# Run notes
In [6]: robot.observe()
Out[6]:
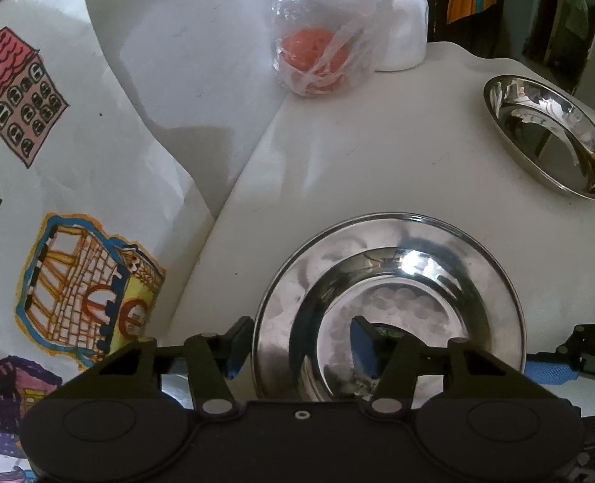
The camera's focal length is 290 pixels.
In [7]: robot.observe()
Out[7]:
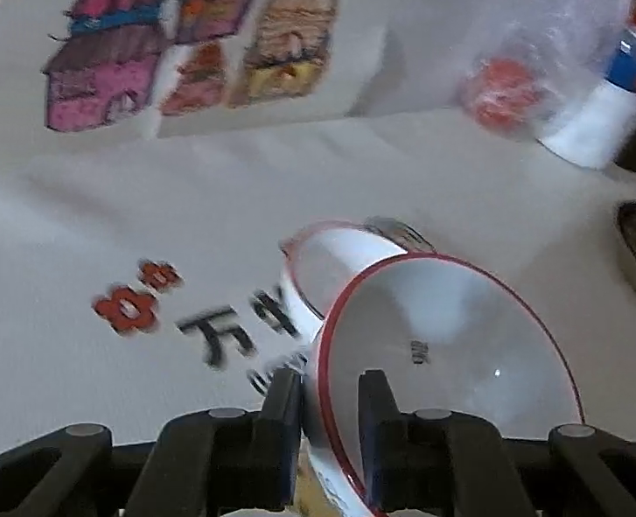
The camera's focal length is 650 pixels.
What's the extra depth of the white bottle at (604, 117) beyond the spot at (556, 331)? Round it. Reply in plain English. Estimated 0.19 m.
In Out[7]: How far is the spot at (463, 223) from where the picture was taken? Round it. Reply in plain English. 0.50 m or so.
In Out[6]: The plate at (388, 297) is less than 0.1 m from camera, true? no
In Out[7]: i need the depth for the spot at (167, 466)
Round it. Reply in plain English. Its depth is about 0.09 m.
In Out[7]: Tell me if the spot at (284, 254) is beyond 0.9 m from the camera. no
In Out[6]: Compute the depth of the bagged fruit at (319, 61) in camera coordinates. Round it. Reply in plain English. 0.23 m from the camera.
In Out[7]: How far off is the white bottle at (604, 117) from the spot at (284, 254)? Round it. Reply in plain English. Just about 0.42 m.
